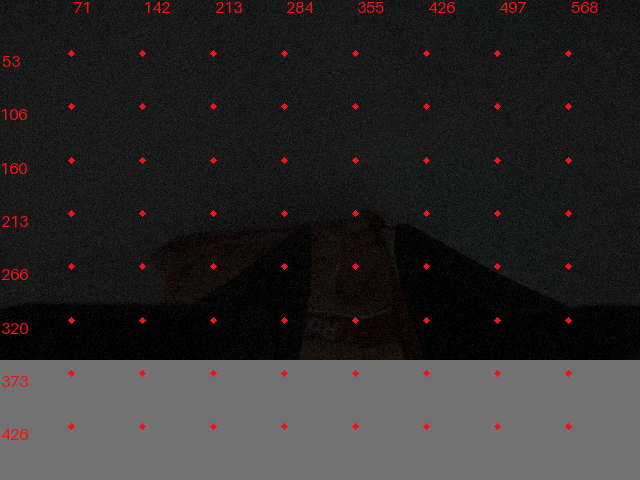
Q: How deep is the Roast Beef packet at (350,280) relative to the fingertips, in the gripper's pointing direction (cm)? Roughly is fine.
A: 3 cm.
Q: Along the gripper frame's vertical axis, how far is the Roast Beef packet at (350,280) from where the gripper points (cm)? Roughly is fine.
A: Down: 4 cm.
